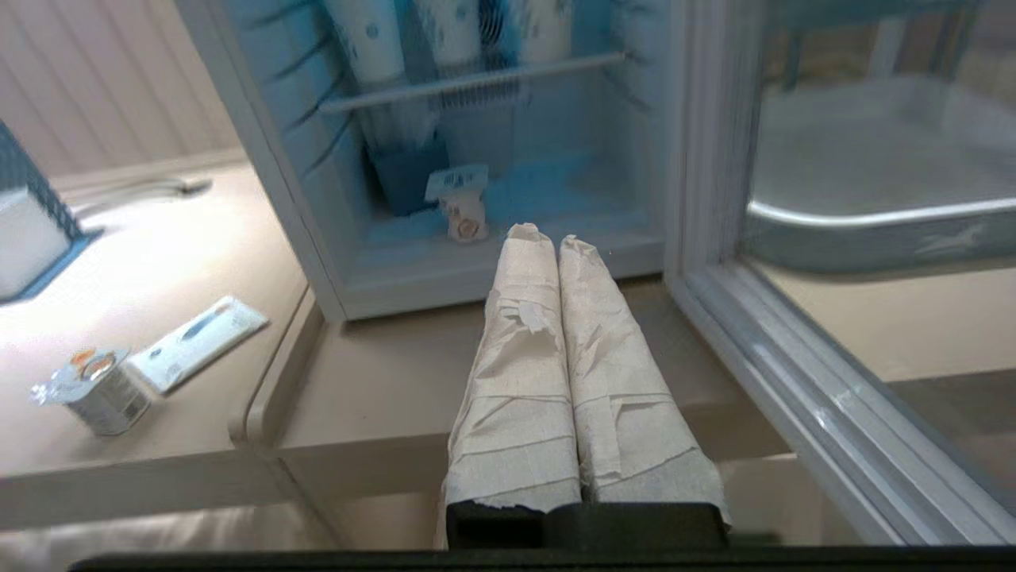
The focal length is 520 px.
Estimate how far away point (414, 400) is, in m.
0.454
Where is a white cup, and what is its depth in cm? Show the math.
Location: (379, 54)
Edge pixels: (342, 43), (399, 34)
Size in the image = √((399 - 342)² + (43 - 34)²) = 58 px
Physical size ≈ 5.7 cm
Distance = focal length · physical size / size in the image = 520 · 5.7 / 58 = 51.1 cm
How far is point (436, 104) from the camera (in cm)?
57.6
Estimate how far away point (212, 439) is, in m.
0.452
